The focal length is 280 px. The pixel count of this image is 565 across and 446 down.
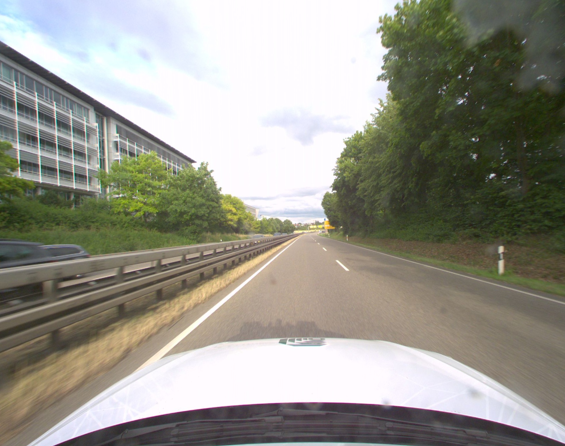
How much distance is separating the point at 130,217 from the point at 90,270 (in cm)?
3792

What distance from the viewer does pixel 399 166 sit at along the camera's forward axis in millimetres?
23290

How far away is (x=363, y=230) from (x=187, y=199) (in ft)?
96.6

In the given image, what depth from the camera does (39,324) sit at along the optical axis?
322cm

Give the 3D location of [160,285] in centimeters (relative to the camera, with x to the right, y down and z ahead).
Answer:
(-237, 122, 567)

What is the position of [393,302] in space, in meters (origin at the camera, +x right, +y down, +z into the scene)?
(2.35, 1.67, 5.80)

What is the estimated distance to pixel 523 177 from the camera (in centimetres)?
1273

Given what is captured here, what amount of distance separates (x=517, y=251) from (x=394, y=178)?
15.3 metres

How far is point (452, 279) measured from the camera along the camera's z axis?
8.22 meters

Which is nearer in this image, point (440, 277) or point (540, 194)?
point (440, 277)

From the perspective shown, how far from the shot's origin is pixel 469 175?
60.2 feet

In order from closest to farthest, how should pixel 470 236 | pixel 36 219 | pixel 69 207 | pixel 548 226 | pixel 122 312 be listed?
pixel 122 312 → pixel 548 226 → pixel 470 236 → pixel 36 219 → pixel 69 207

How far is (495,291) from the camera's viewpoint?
21.4 ft

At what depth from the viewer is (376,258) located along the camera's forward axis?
15.6m

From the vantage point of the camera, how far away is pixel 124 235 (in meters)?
28.3

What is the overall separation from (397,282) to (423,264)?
4843 millimetres

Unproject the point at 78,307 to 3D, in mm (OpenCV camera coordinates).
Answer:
(-2620, 1082, 3798)

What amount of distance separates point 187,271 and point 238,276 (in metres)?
2.86

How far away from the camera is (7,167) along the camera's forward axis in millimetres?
22179

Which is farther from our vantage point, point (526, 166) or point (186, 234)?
point (186, 234)

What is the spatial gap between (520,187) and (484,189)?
1.72m

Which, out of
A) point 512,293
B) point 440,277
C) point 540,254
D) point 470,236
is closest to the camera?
point 512,293
